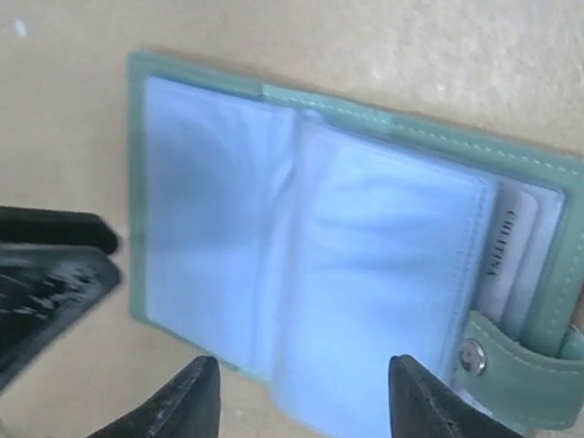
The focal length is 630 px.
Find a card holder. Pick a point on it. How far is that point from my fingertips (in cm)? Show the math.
Where the fingertips would meet: pixel (302, 368), depth ≈ 15.0 cm
Card holder: pixel (359, 234), depth ≈ 17.7 cm
Ahead = object depth − fingertip depth = 17.7 − 15.0 = 2.7 cm
Right of the fingertips ≈ 1.6 cm
Down from the fingertips ≈ -3.5 cm
Straight-line distance = √(ahead² + right² + down²) = √(2.7² + 1.6² + (-3.5)²) = 4.7 cm
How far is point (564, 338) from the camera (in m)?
0.161
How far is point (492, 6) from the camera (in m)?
0.147
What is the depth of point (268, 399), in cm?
23.6
